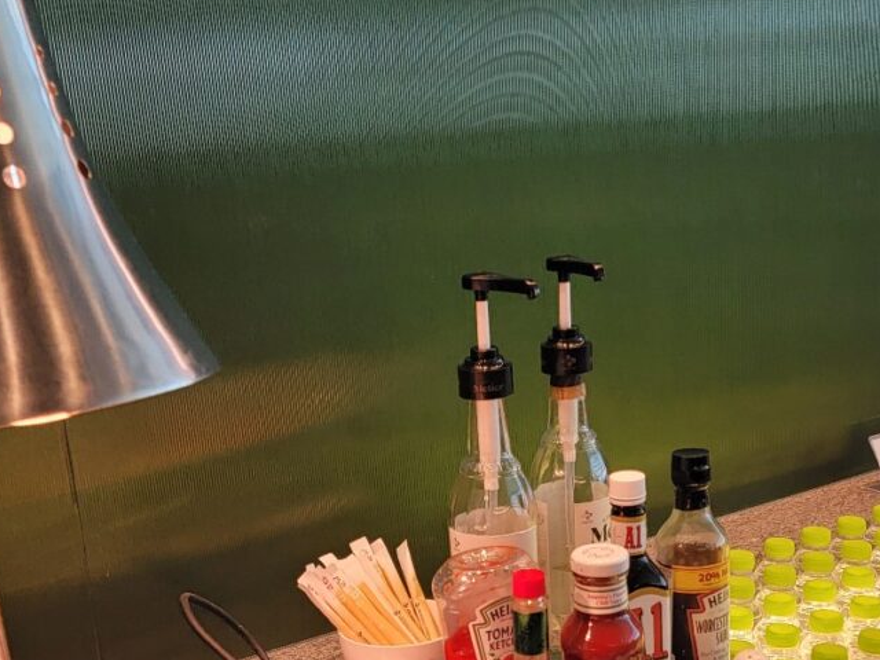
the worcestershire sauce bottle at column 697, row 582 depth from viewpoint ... 112 cm
